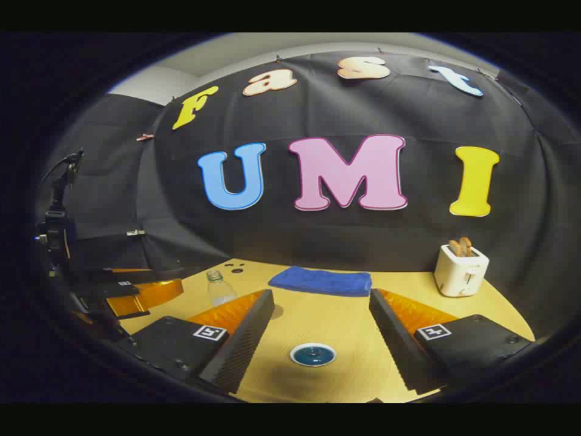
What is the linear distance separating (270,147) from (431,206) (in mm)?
616

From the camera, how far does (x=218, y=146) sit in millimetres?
732

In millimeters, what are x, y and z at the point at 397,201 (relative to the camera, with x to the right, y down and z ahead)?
(347, -65, 561)

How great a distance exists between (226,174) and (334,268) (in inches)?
23.90

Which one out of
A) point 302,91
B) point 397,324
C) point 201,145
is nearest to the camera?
point 397,324

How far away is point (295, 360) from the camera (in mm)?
294

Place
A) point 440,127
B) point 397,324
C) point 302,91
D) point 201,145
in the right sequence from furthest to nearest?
1. point 201,145
2. point 302,91
3. point 440,127
4. point 397,324

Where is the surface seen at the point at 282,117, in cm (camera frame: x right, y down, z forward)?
(-4.5, -41.6, 62.6)

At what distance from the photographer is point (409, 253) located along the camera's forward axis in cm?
58.9

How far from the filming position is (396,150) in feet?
1.712

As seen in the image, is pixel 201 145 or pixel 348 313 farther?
pixel 201 145

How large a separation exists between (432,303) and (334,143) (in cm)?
66.3

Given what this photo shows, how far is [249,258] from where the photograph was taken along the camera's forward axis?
0.836 m

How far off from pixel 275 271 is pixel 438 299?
2.029 feet

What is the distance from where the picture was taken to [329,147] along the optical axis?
59.6cm

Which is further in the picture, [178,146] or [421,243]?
[178,146]

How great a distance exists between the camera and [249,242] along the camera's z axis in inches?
31.46

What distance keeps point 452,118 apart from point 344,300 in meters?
0.800

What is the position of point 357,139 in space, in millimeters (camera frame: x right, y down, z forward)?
(210, -296, 560)

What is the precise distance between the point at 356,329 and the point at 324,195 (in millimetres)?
479

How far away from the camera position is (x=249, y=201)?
0.730 metres

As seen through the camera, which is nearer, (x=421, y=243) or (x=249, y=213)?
(x=421, y=243)

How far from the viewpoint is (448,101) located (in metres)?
0.386
